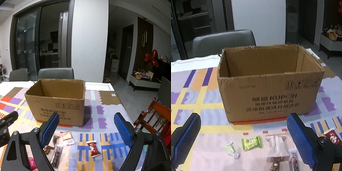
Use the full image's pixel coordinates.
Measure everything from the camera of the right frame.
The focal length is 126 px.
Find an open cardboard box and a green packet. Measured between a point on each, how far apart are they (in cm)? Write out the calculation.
Open cardboard box: pixel (272, 82), depth ~ 24.3 cm
Green packet: pixel (251, 143), depth ~ 26.6 cm
Offset in the image plane ~ 14.7 cm
Depth offset = 26.6 - 24.3 = 2.3 cm
Total distance = sqrt(offset in the image plane**2 + depth offset**2) = sqrt(14.7**2 + 2.3**2) = 14.9 cm
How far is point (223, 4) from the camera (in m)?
1.203
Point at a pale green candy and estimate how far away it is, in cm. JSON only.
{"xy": [230, 150], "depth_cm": 25.9}
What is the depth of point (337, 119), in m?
0.288
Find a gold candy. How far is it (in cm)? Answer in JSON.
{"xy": [274, 170], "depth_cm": 20.5}
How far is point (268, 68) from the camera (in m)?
0.391
